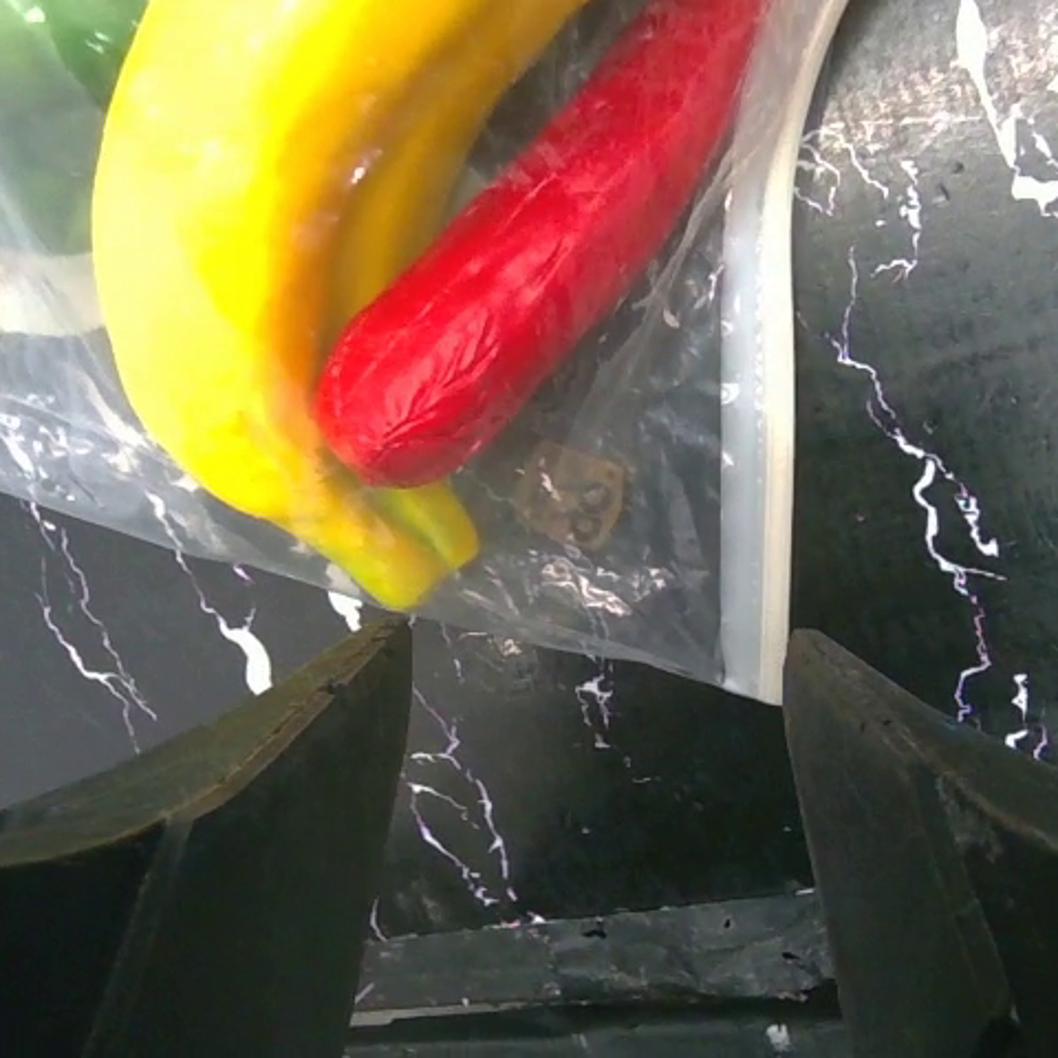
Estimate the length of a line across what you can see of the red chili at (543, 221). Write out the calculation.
Physical size ≈ 2.8 cm
Opposite edges: (498, 178), (623, 296)
Apparent size = √((623 − 498)² + (296 − 178)²) = 172 px
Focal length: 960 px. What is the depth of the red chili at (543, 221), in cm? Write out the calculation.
Distance from the camera = focal length × physical size ÷ apparent size = 960 × 2.8 ÷ 172 = 15.6 cm
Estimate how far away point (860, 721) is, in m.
0.106
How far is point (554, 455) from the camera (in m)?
0.199
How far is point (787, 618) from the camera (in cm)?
19.0
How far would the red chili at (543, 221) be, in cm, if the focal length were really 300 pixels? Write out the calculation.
Distance from the camera = focal length × physical size ÷ apparent size = 300 × 2.8 ÷ 172 = 4.9 cm
